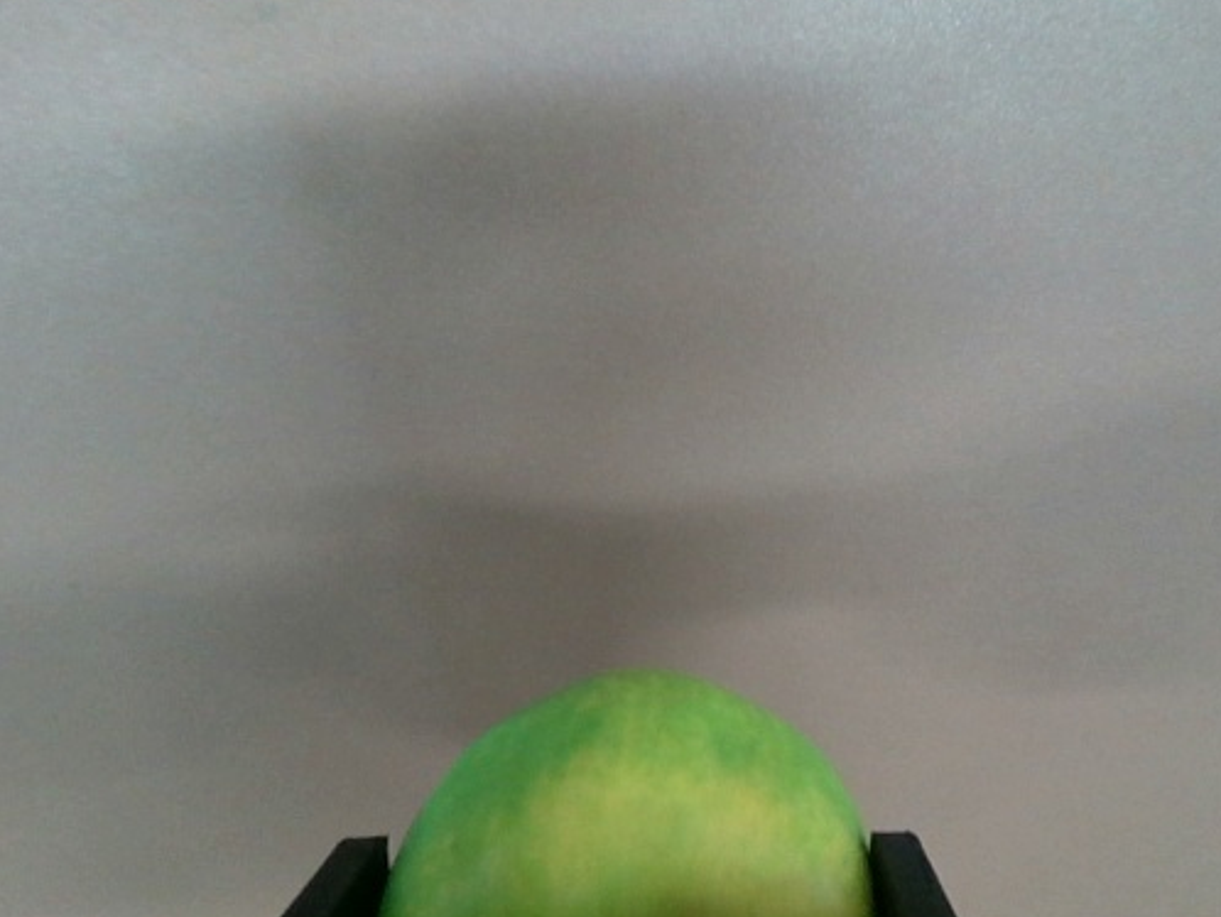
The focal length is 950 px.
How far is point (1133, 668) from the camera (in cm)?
28.4
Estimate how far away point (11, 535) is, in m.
0.284
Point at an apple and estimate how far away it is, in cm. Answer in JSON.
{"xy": [628, 898], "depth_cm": 12.0}
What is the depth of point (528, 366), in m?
0.253
